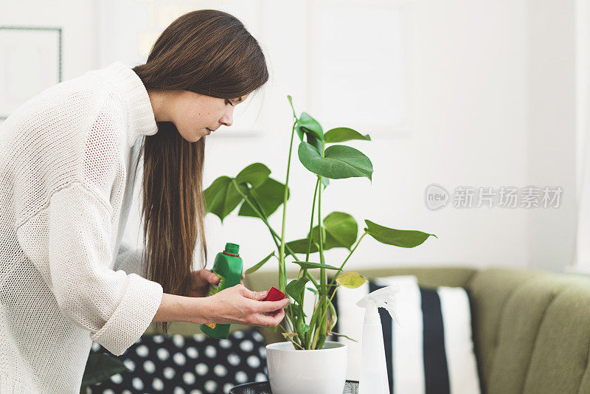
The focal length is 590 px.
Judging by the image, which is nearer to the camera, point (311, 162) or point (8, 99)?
point (311, 162)

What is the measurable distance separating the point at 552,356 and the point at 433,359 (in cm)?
41

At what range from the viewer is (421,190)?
2.23 metres

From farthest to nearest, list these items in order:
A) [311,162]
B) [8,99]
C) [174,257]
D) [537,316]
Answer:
1. [8,99]
2. [537,316]
3. [174,257]
4. [311,162]

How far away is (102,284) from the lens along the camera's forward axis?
868 mm

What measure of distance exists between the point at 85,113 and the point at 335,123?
1.37 m

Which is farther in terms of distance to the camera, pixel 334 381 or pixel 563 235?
pixel 563 235

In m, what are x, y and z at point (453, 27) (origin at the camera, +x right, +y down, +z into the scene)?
(0.61, -0.65, 2.27)

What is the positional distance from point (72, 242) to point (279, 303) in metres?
0.37

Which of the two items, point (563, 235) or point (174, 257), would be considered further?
point (563, 235)

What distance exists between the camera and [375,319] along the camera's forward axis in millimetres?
1128

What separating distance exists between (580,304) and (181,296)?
1057 mm

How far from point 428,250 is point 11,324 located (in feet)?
5.31

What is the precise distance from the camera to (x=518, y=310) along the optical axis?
1713mm

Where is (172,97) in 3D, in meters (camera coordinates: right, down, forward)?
(-0.22, -0.18, 1.06)

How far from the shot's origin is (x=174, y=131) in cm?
122

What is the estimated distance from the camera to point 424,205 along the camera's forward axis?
88.0 inches

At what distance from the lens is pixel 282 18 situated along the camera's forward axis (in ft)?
7.07

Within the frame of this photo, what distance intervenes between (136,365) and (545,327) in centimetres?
115

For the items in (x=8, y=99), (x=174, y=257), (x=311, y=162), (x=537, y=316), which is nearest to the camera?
(x=311, y=162)

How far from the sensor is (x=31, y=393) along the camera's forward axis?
938mm

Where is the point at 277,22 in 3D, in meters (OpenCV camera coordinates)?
(-0.06, -0.64, 2.15)

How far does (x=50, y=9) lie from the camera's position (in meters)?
2.05
